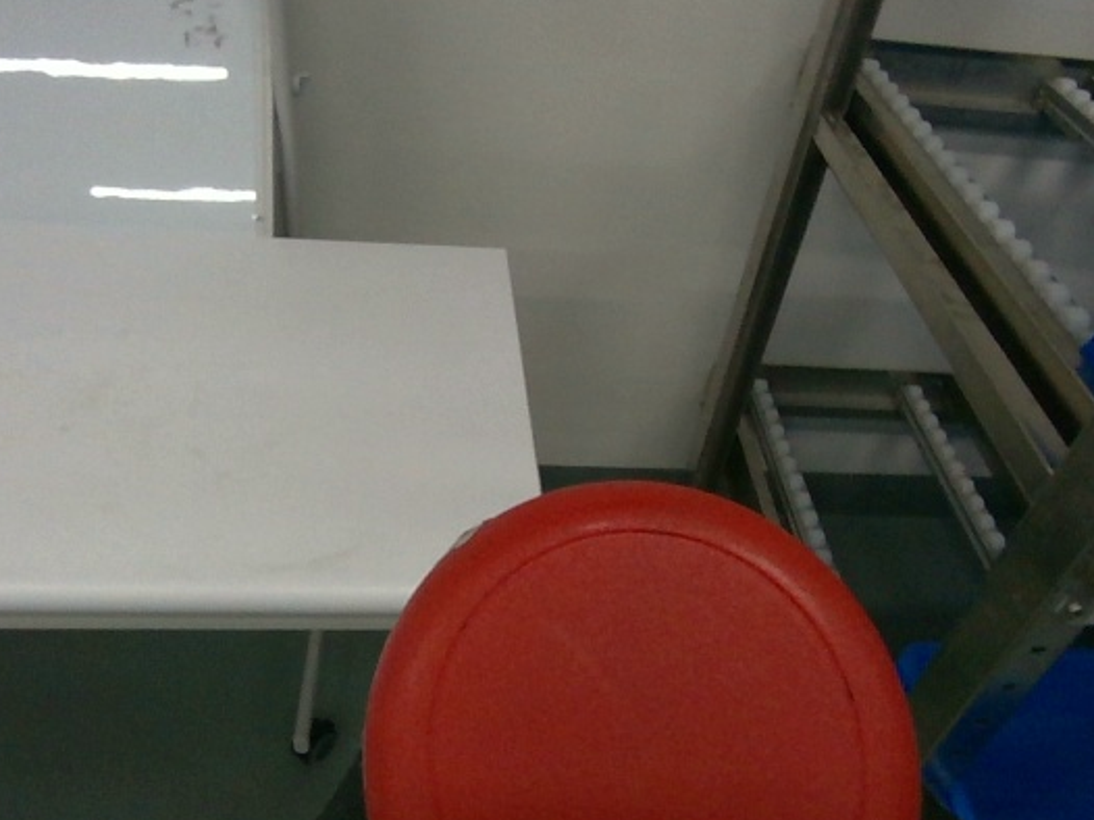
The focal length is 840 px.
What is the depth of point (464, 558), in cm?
6.8
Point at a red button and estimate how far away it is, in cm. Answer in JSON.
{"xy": [641, 706], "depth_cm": 6.5}
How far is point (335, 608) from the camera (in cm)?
52.5
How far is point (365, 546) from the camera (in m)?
0.553
